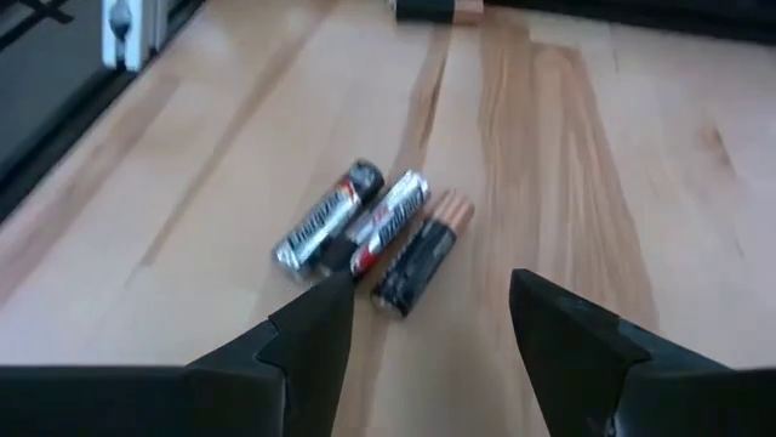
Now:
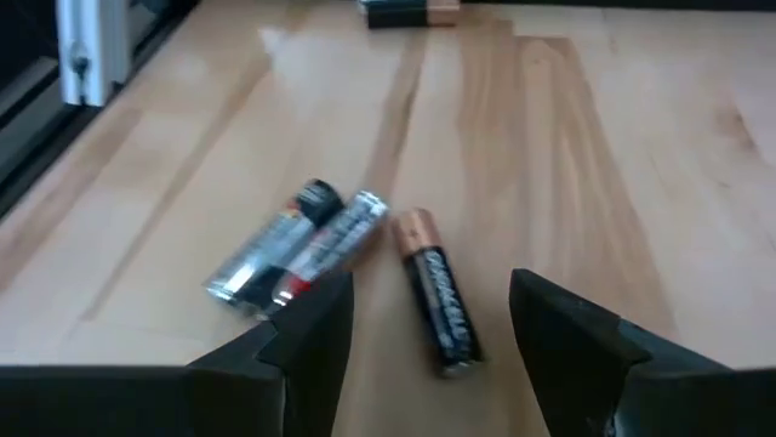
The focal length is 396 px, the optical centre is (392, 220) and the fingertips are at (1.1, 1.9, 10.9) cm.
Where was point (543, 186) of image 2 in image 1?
[552, 180]
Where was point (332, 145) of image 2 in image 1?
[365, 130]
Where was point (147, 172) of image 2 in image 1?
[188, 140]
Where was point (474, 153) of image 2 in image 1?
[492, 148]
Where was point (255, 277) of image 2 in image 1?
[317, 246]
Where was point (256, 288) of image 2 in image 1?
[318, 254]
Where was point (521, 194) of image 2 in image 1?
[532, 187]
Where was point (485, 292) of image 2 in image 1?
[499, 273]
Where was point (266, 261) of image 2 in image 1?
[326, 232]
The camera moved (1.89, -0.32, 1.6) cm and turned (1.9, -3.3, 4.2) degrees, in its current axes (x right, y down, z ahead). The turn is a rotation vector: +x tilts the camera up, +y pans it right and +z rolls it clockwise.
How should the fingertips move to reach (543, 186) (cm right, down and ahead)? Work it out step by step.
In image 1: (552, 180)
Lens distortion: small
With the camera's turn undone = (552, 180) rotated by (-1.9, 3.3, -4.2) degrees = (576, 180)
Parallax in x = 576 - 543 = 33 px
Pixels from centre = 576 - 392 = 184 px
Depth = (focal length × move right - pixels from centre × move ahead) / parallax = (396 × 1.89 - 184 × 1.6) / 33 = (748.44 - 294.4) / 33 = 454.04 / 33 = 13.8 cm
Right of the camera = (x - centre x) × depth / focal length = (543 - 392) × 13.8 / 396 = 5.3 cm
Down from the camera = (y - centre y) × depth / focal length = (186 - 220) × 13.8 / 396 = -1.2 cm
From the fingertips = (right, down, depth) - fingertips = (5.3, -1.2, 13.8) - (1.1, 1.9, 10.9) = (4.2, -3.1, 2.9) cm
Between the fingers? no
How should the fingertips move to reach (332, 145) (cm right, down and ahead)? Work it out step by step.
In image 1: (365, 130)
Lens distortion: small
With the camera's turn undone = (365, 130) rotated by (-1.9, 3.3, -4.2) degrees = (382, 145)
Parallax in x = 382 - 332 = 50 px
Pixels from centre = 382 - 392 = -10 px
Depth = (focal length × move right - pixels from centre × move ahead) / parallax = (396 × 1.89 - (-10) × 1.6) / 50 = (748.44 - (-16)) / 50 = 764.44 / 50 = 15.3 cm
Right of the camera = (x - centre x) × depth / focal length = (332 - 392) × 15.3 / 396 = -2.3 cm
Down from the camera = (y - centre y) × depth / focal length = (145 - 220) × 15.3 / 396 = -2.9 cm
From the fingertips = (right, down, depth) - fingertips = (-2.3, -2.9, 15.3) - (1.1, 1.9, 10.9) = (-3.4, -4.8, 4.4) cm
Between the fingers? no
